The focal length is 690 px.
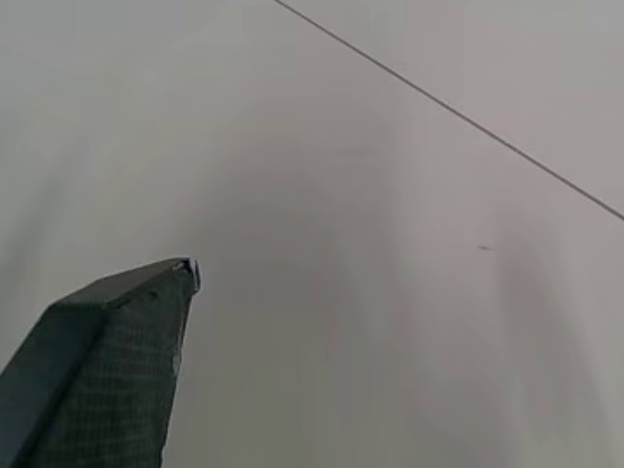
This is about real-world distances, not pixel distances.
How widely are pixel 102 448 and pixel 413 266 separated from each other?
124mm

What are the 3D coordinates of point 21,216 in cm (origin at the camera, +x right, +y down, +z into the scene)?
(-8.2, -0.5, 20.7)

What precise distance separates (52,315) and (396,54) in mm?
195

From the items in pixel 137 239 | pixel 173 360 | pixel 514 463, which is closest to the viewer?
pixel 173 360

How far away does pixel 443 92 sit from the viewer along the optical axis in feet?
0.757

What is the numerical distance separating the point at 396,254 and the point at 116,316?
0.120 metres

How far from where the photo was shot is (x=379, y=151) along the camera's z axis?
0.706ft

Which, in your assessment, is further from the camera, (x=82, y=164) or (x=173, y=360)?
(x=82, y=164)

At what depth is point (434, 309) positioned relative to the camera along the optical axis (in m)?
0.174

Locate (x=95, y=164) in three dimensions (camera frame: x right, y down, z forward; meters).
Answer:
(-0.065, -0.021, 0.218)

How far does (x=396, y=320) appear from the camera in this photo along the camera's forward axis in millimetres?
172

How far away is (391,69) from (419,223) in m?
0.072

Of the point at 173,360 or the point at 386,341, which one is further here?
the point at 386,341

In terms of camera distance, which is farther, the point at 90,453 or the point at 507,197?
the point at 507,197

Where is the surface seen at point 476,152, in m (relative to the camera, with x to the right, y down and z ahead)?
(0.052, -0.026, 0.211)

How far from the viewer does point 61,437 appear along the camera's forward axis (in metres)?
0.064

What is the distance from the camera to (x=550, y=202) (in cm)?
19.6

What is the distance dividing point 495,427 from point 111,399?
0.100m

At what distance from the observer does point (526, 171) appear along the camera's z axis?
0.205 metres

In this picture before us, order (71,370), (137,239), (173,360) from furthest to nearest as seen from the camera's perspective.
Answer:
(137,239) → (173,360) → (71,370)

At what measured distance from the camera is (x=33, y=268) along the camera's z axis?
0.637ft

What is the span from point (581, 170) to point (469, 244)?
4.7 centimetres

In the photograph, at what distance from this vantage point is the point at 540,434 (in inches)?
5.75
